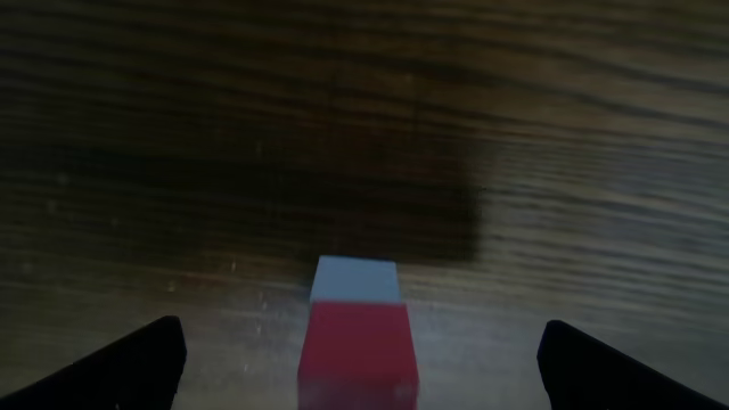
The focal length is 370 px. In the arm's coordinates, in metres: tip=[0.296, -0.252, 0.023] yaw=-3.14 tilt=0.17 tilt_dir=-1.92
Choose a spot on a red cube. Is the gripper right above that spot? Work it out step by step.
Red cube: at (358, 353)
Going straight down, the gripper lands at: (357, 342)
Error right in the image ~ 0.000 m
Error up in the image ~ 0.006 m, after correcting for the viewing angle (in raw pixels, the point is below the landing spot)
Image right, in the arm's axes = (cos(yaw), sin(yaw)) = (cos(-3.14), sin(-3.14)) = (-1.000, -0.002)
Image up, in the arm's axes = (-sin(yaw), cos(yaw)) = (0.002, -1.000)
Move = error right * image right + error up * image up = 0.000 * (-1.000, -0.002) + 0.006 * (0.002, -1.000) = (0.000, -0.006) m
Goal = tip + move = (0.296, -0.252) + (0.000, -0.006) = (0.296, -0.258) m
Length of the move = sqrt(0.000**2 + (-0.006)**2) = 0.006 m
Lined up (within 0.02 m)? 0.006 < 0.02, so yes
